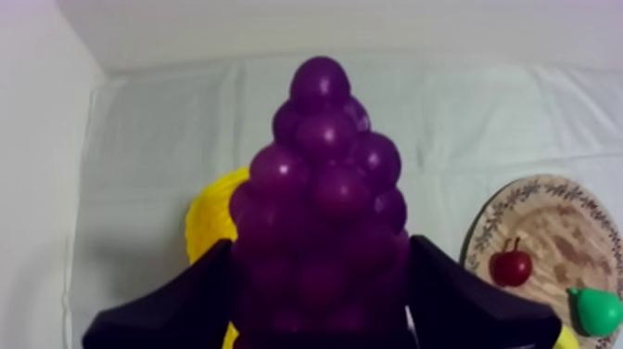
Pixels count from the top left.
| the point at (38, 105) depth from viewpoint | 15.3 inches |
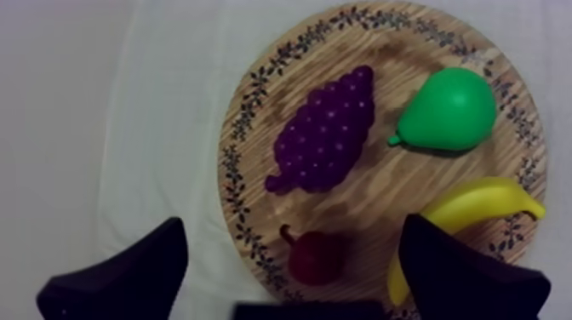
| the point at (199, 74) depth from viewpoint | 15.2 inches |
